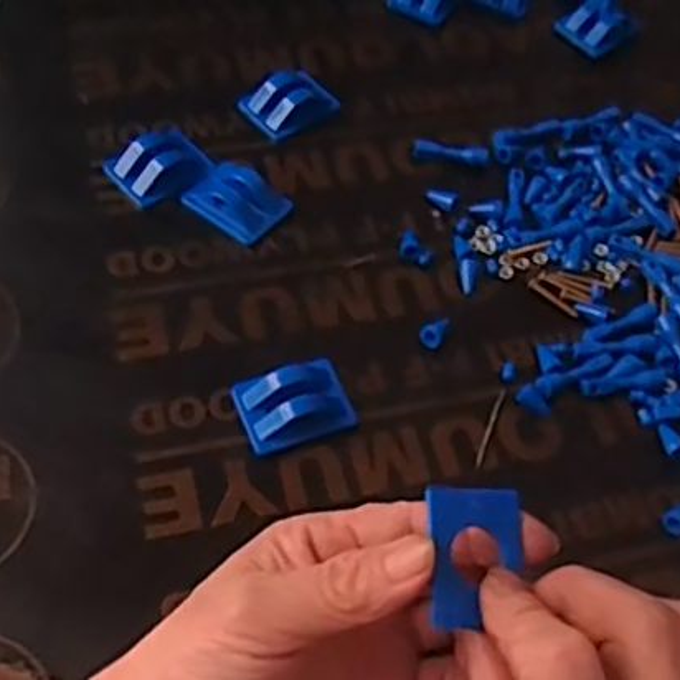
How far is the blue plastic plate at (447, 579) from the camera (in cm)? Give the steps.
Edge pixels: (472, 488), (478, 630)
True size ~ 4.2 cm
Size in pixels = sqrt((478 - 472)**2 + (630 - 488)**2) = 142 px
Focal length ~ 950 px
Depth = focal length * true size / size in pixels = 950 * 4.2 / 142 = 28.1 cm
